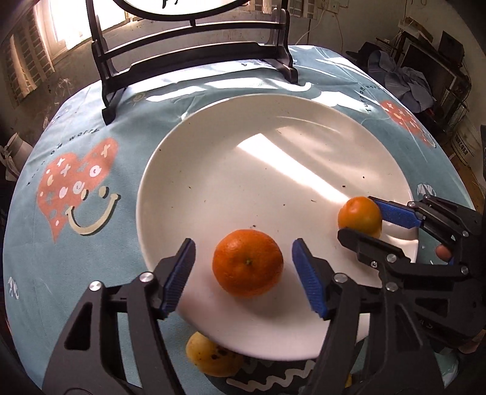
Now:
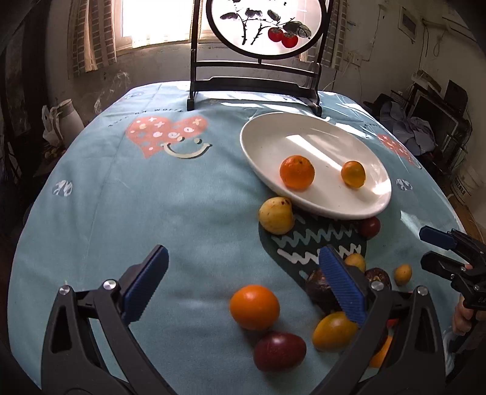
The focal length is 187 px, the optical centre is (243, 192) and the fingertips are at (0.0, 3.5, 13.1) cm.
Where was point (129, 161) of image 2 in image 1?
[43, 249]
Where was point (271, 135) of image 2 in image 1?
[210, 151]
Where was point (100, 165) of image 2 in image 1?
[25, 257]
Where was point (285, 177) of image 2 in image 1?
[223, 283]
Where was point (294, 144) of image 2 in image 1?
[252, 160]
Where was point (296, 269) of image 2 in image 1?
out of view
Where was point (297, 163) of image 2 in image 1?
[243, 263]
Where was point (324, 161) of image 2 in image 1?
[307, 188]
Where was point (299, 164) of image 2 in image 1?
[248, 267]
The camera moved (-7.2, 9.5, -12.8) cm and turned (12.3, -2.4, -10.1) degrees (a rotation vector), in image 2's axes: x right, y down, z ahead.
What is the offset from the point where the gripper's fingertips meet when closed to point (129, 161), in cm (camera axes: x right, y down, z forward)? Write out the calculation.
In image 1: (43, 249)
Lens distortion: too large to triangulate
Estimated depth ≈ 23.8 cm
Right of the camera ≈ -16.8 cm
Down from the camera ≈ -4.6 cm
Offset = (right, down, depth) − fingertips = (-16.8, -4.6, 23.8) − (0.0, 3.5, 13.1) = (-16.8, -8.1, 10.7) cm
Would closing now pinch that exact spot? no
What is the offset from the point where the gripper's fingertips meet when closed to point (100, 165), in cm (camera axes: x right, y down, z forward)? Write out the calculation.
In image 1: (25, 257)
Lens distortion: too large to triangulate
Estimated depth ≈ 22.2 cm
Right of the camera ≈ -21.9 cm
Down from the camera ≈ -4.2 cm
Offset = (right, down, depth) − fingertips = (-21.9, -4.2, 22.2) − (0.0, 3.5, 13.1) = (-21.9, -7.7, 9.1) cm
Would closing now pinch that exact spot? no
